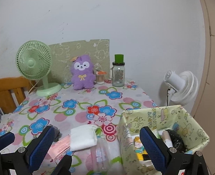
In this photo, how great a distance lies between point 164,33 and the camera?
2.230 ft

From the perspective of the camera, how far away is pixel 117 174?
0.183m

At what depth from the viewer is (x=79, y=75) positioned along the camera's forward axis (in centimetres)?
59.1

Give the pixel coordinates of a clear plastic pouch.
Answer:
(102, 157)

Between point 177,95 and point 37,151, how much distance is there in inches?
33.22

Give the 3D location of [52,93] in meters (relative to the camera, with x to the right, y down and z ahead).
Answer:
(-0.318, 0.032, 0.561)

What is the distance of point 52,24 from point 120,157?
2.581 ft

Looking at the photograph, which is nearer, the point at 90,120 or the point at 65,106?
the point at 90,120

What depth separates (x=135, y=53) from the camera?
71.8cm

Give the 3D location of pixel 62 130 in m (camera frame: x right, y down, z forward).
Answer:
(-0.147, 0.141, 0.309)

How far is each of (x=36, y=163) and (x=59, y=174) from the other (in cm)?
2.6

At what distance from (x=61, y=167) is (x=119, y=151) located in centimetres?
20.9

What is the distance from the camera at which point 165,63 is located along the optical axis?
2.552ft

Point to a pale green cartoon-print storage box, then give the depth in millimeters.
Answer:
(164, 117), 266 millimeters

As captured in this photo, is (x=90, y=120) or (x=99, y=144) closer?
(x=99, y=144)

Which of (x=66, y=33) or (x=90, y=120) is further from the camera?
(x=66, y=33)

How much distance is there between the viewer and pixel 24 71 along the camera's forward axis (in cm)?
42.5

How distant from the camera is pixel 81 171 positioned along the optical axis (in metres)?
0.185

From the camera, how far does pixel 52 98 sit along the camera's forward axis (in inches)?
20.17
